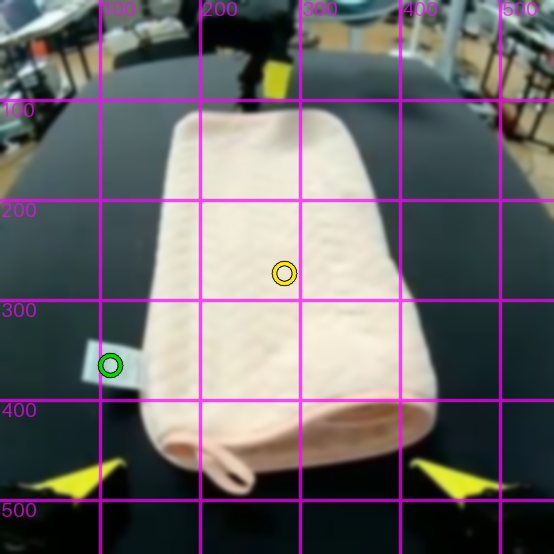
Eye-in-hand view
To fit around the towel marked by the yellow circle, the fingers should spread 173 millimeters.
